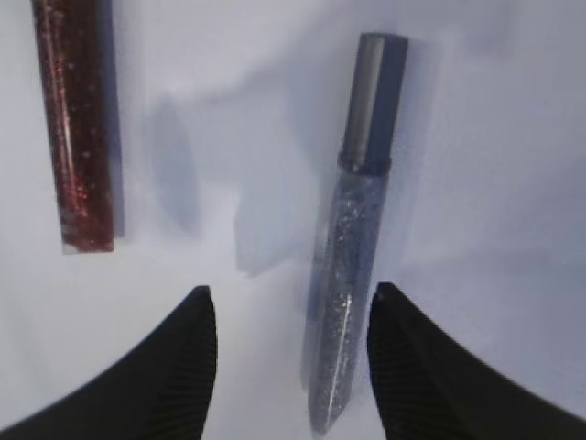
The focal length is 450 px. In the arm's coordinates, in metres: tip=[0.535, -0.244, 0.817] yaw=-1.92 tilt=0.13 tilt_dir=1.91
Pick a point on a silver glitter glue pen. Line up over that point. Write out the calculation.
Silver glitter glue pen: at (364, 155)
Spot straight below the gripper: (296, 250)
Gap right in the picture ≈ 0.017 m
Gap up in the picture ≈ 0.037 m
Picture right, in the arm's axes = (cos(yaw), sin(yaw)) = (cos(-1.92), sin(-1.92)) = (-0.342, -0.940)
Picture up, in the arm's axes = (-sin(yaw), cos(yaw)) = (0.940, -0.342)
Move = gap right × picture right + gap up × picture up = 0.017 × (-0.342, -0.940) + 0.037 × (0.940, -0.342) = (0.029, -0.029) m
New position = tip + move = (0.535, -0.244) + (0.029, -0.029) = (0.564, -0.273) m
Distance to move = √(0.029² + (-0.029)²) = 0.041 m
Lined up to begin with (within 0.02 m)? 0.041 ≥ 0.02, so no
